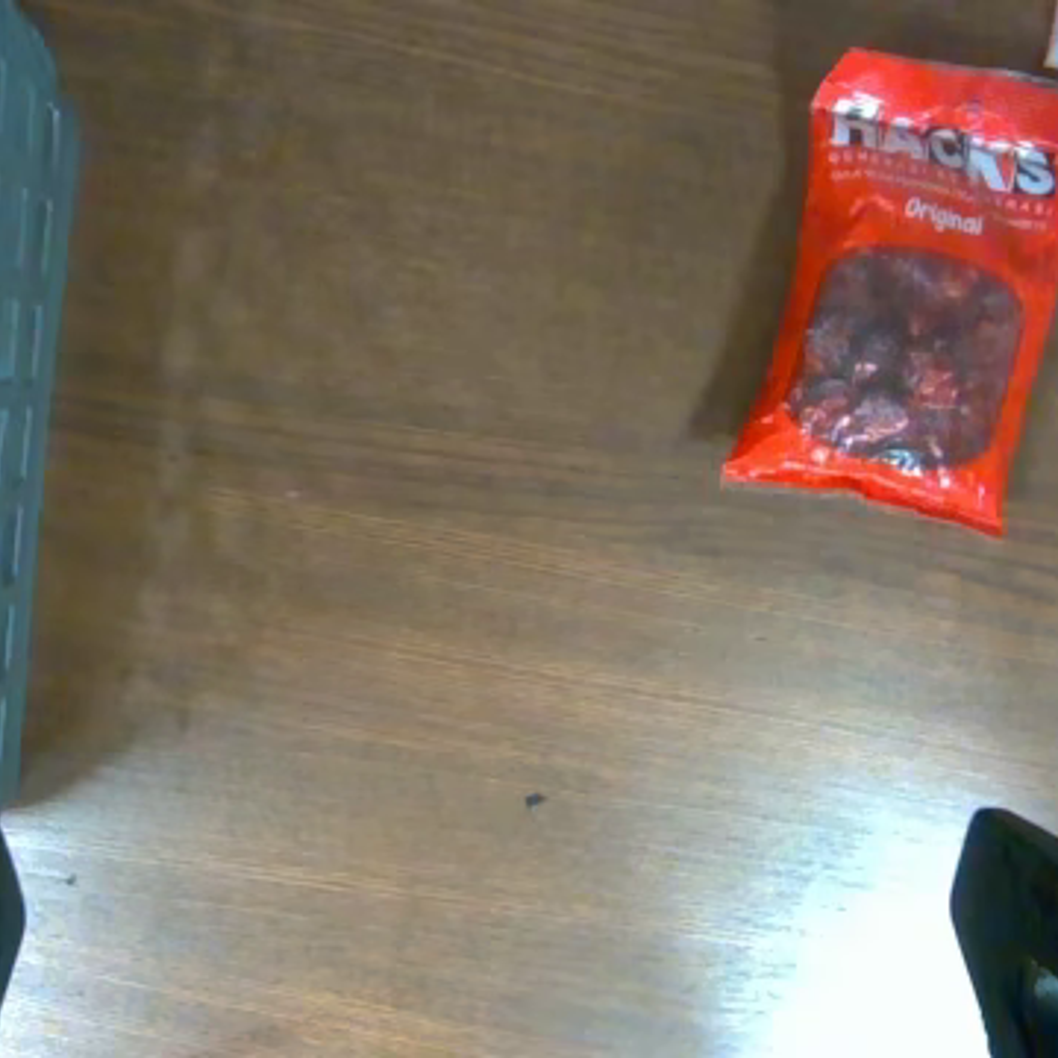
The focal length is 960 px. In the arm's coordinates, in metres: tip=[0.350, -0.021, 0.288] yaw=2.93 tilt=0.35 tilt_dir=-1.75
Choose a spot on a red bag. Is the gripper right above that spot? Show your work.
Red bag: at (956, 151)
Going straight down, the gripper lands at: (499, 534)
Gap right in the picture ≈ 0.166 m
Gap up in the picture ≈ 0.146 m
Picture right, in the arm's axes = (cos(yaw), sin(yaw)) = (cos(2.93), sin(2.93)) = (-0.978, 0.210)
Picture up, in the arm's axes = (-sin(yaw), cos(yaw)) = (-0.210, -0.978)
Move = gap right × picture right + gap up × picture up = 0.166 × (-0.978, 0.210) + 0.146 × (-0.210, -0.978) = (-0.193, -0.108) m
Goal = tip + move = (0.350, -0.021) + (-0.193, -0.108) = (0.157, -0.129) m
Length of the move = √((-0.193)² + (-0.108)²) = 0.221 m
Lined up (within 0.02 m)? 0.221 ≥ 0.02, so no
